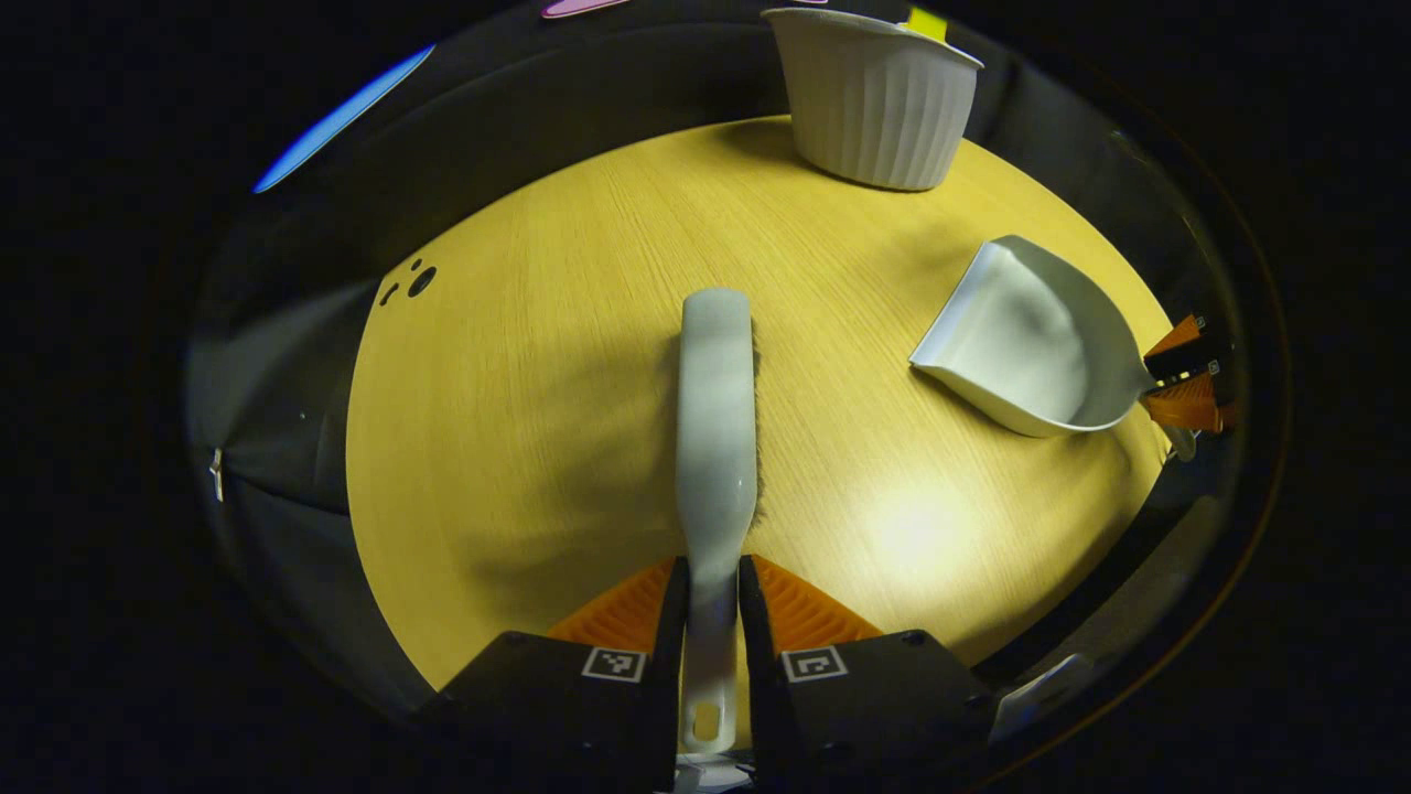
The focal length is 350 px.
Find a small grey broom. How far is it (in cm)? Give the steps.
Pixel: (717, 387)
Endpoints: (680, 523), (751, 523)
Size in the image = 751 - 680 = 71 px
True size ~ 2.7 cm
Depth = focal length * true size / size in the image = 350 * 2.7 / 71 = 13.3 cm
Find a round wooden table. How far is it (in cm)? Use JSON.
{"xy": [529, 387], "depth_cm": 23.8}
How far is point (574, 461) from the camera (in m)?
0.212
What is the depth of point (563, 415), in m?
0.225
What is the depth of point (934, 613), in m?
0.141
